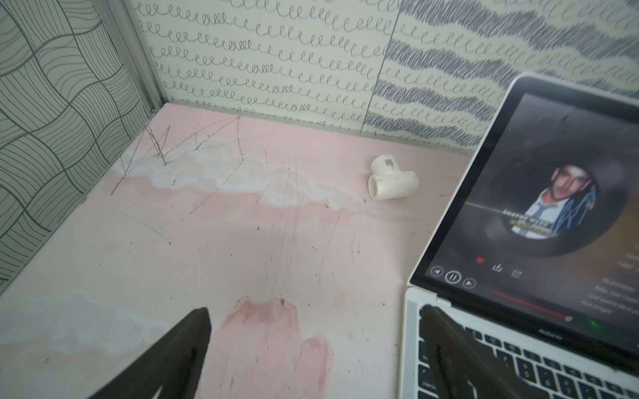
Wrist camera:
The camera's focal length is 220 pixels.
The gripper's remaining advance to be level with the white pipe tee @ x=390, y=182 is two hundred sixteen millimetres.
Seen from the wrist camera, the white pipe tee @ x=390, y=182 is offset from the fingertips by one hundred two millimetres to the right.
